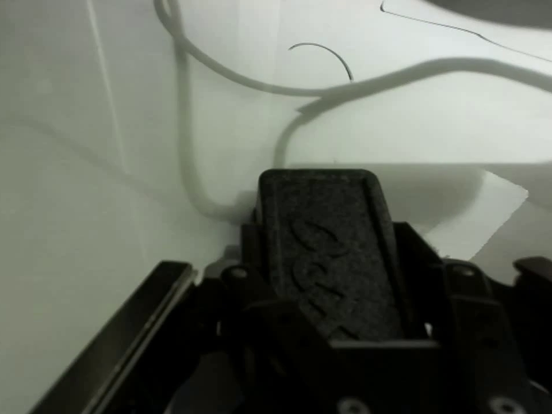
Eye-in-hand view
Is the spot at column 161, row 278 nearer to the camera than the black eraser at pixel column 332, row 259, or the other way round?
spot at column 161, row 278
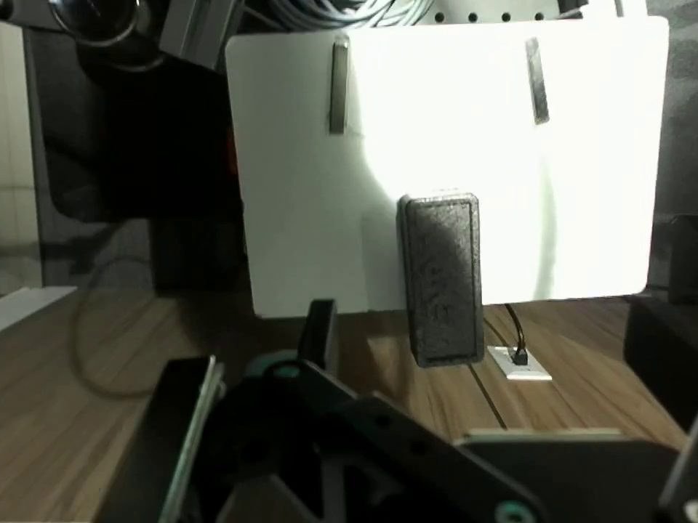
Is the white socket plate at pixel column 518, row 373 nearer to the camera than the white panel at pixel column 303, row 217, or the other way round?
white panel
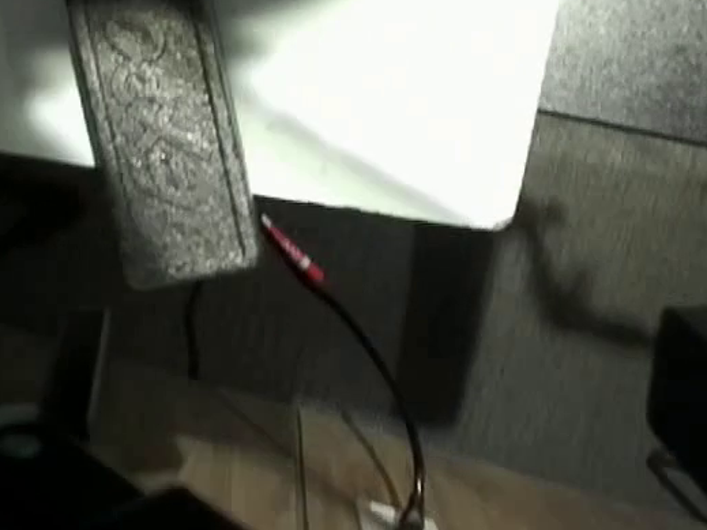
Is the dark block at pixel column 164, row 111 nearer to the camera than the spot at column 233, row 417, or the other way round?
dark block at pixel column 164, row 111
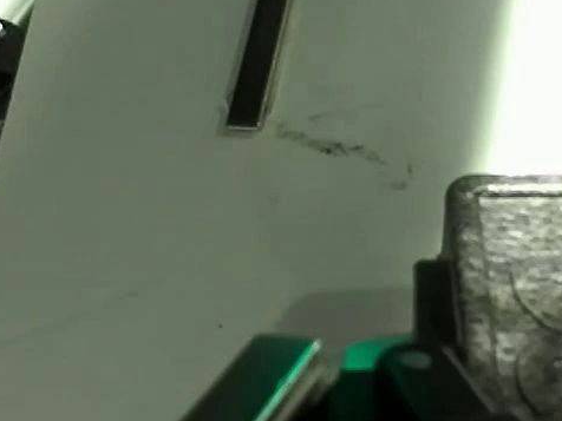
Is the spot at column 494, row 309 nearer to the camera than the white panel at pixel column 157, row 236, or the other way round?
spot at column 494, row 309
